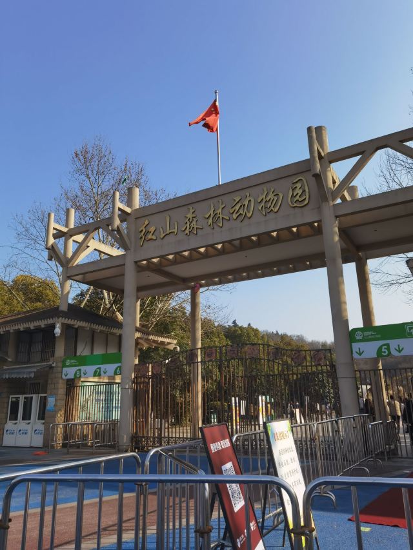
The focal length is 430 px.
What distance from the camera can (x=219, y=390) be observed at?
592 inches

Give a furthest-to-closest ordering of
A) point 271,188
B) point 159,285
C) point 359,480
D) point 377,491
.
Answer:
point 159,285 → point 271,188 → point 377,491 → point 359,480

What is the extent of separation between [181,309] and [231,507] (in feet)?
84.3

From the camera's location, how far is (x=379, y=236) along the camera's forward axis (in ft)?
49.7

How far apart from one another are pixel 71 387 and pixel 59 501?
11.5 meters

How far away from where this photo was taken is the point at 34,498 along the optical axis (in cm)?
782

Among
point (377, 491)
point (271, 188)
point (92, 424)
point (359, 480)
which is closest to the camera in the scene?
point (359, 480)

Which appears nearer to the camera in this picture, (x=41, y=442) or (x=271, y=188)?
(x=271, y=188)

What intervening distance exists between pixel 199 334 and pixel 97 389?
16.2 feet

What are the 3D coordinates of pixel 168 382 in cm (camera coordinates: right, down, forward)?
(-136, 386, 1551)

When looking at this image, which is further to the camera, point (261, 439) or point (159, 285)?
point (159, 285)

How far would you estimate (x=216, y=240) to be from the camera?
14.6m

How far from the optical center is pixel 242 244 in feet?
51.0

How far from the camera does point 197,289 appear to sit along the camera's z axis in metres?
19.7

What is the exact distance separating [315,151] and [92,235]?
31.3ft

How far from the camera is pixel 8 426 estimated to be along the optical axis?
19656 millimetres

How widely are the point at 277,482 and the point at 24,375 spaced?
1772 centimetres

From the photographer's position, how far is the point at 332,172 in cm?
1352

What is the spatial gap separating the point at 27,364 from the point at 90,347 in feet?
9.30

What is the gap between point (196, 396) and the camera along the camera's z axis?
16453mm

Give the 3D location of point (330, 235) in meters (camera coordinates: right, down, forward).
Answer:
(3.64, -1.18, 12.66)

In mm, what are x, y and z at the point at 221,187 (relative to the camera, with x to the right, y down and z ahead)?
(504, -3026, 14953)

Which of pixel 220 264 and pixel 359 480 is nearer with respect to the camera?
pixel 359 480
